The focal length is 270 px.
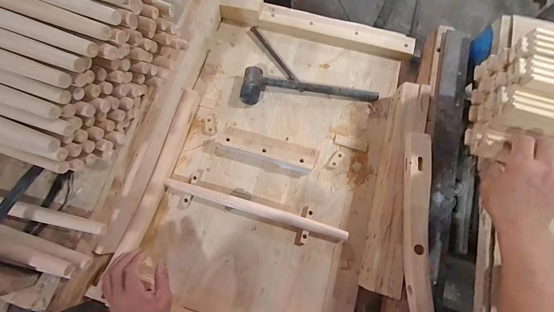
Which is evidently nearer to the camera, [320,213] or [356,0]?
[320,213]

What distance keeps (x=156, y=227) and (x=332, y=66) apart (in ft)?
1.916

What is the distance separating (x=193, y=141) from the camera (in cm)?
64.9

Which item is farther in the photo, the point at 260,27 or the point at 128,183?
the point at 260,27

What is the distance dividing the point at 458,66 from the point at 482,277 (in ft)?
1.442

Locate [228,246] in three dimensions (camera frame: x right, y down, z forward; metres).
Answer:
(-0.106, 0.197, 0.585)

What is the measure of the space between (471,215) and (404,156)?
0.520ft

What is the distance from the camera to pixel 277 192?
62.5 cm

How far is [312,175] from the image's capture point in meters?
0.638

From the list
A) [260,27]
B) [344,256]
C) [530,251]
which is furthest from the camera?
[260,27]

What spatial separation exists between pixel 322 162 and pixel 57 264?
53.1cm

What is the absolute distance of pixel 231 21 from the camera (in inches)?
29.44

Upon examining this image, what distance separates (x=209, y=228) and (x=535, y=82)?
2.047 ft

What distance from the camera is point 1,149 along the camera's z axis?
0.339 meters

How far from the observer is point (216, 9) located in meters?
0.690

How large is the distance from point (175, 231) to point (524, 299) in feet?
1.917

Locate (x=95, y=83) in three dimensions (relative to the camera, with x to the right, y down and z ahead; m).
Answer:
(-0.265, -0.106, 0.384)

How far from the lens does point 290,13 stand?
2.401 ft

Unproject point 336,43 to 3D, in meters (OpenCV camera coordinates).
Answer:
(0.157, -0.299, 0.734)

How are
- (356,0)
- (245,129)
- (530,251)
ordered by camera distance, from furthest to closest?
(356,0) > (245,129) > (530,251)

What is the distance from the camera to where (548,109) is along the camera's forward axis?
1.443 ft

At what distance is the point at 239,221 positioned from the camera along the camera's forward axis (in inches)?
23.48
